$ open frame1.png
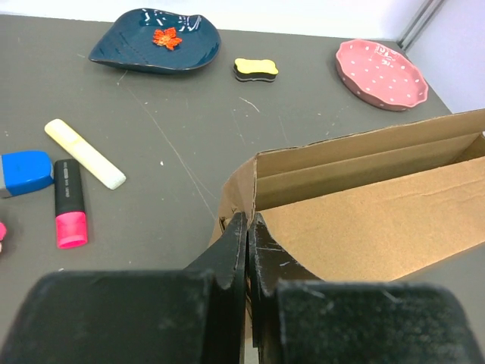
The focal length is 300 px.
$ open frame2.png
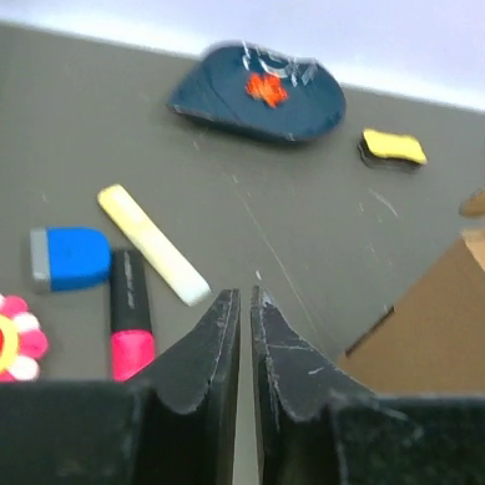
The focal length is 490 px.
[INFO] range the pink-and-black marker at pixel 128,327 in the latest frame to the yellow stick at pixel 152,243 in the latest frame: 7.5 cm
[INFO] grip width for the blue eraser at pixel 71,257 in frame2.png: 5.3 cm
